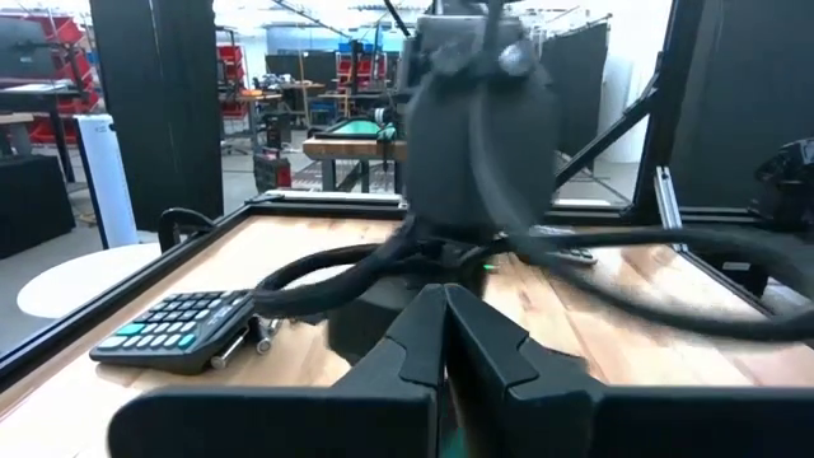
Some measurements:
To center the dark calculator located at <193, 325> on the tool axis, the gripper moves 212 millimeters left and 155 millimeters down.
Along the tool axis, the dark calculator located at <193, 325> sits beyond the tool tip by 231 millimeters.
